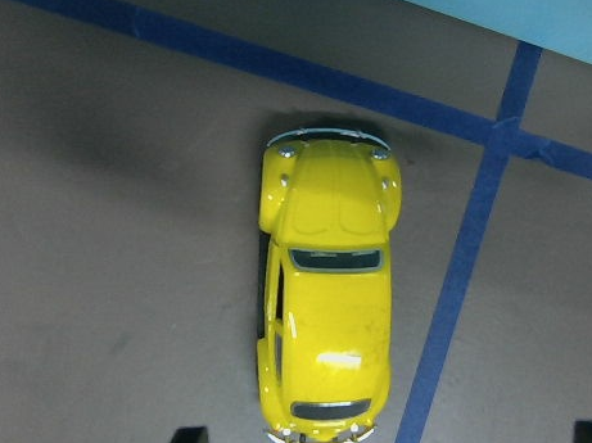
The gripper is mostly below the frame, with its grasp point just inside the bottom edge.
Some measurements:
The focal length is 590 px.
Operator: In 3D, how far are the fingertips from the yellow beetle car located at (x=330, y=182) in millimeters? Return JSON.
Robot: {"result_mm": 80}
